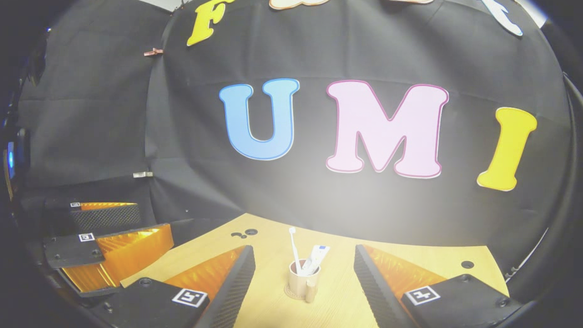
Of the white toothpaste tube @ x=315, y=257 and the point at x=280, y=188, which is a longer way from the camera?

point at x=280, y=188

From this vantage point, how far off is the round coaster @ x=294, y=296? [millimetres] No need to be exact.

427

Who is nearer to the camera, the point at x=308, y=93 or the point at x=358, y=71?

point at x=358, y=71

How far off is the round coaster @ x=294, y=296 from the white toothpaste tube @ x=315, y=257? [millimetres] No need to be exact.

170

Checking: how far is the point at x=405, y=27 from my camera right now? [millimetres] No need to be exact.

384

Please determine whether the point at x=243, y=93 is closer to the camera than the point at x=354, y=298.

no

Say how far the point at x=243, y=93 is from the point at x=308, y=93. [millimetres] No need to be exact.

244

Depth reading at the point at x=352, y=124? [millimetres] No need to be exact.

557

